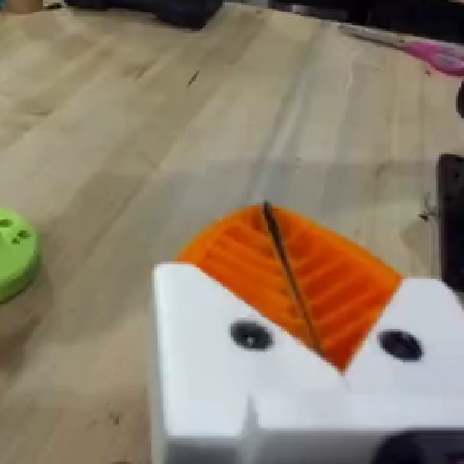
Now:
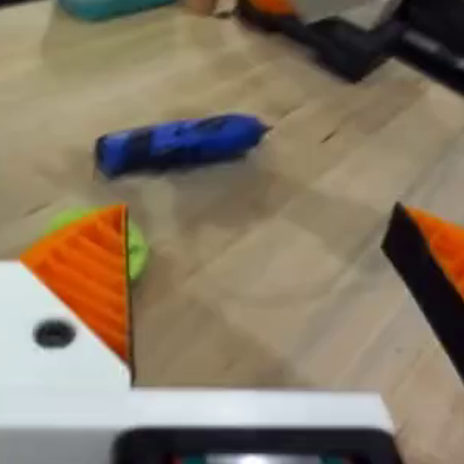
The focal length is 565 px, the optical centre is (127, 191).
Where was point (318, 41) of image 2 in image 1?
[152, 1]
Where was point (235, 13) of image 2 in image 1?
[63, 3]
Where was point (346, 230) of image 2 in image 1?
[241, 151]
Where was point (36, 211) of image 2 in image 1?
out of view
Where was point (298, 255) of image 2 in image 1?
[203, 187]
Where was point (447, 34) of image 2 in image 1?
out of view
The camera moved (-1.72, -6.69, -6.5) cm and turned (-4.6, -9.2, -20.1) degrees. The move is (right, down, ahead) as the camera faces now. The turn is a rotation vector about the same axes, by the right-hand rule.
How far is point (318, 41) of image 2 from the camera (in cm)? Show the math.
In image 1: (152, 1)
Lens distortion: small
Without the rotation = (152, 1) rotated by (4.6, 9.2, 20.1) degrees = (321, -19)
Shift in y = -19 - 41 = -60 px
Pixels from centre = -19 - 191 = -210 px
Depth = (focal length × move down - pixels from centre × move ahead) / shift = (565 × (-6.69) - (-210) × (-6.5)) / (-60) = (-3779.85 - 1365) / (-60) = -5144.85 / (-60) = 85.7 cm
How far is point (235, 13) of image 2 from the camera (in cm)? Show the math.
In image 1: (63, 3)
Lens distortion: small
Without the rotation = (63, 3) rotated by (4.6, 9.2, 20.1) degrees = (231, -44)
Shift in y = -44 - 13 = -57 px
Pixels from centre = -44 - 191 = -235 px
Depth = (focal length × move down - pixels from centre × move ahead) / shift = (565 × (-6.69) - (-235) × (-6.5)) / (-57) = (-3779.85 - 1527.5) / (-57) = -5307.35 / (-57) = 93.1 cm
